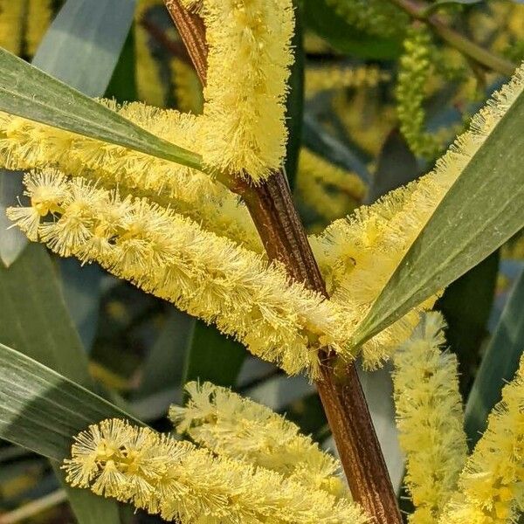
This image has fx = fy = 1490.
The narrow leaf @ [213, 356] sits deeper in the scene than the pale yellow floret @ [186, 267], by 6.2 cm.
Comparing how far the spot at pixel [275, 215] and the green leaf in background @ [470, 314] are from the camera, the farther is the green leaf in background @ [470, 314].
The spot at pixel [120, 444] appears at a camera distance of 15.2 cm.
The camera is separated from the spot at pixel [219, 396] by 17.1 cm.
